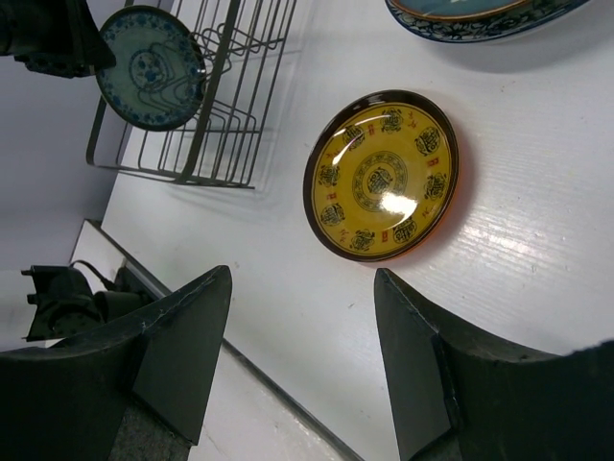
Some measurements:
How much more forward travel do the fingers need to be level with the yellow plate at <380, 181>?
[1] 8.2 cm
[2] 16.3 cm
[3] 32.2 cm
2

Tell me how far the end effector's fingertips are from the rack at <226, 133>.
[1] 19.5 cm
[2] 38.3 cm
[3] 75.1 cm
2

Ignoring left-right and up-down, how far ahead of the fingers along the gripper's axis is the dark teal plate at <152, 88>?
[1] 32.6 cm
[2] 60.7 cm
1

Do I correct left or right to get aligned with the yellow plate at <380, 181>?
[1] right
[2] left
1

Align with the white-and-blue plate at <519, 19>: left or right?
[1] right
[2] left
1

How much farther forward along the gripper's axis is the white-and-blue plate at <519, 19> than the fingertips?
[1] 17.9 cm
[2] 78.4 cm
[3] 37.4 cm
1

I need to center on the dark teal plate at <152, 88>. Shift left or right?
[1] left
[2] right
1

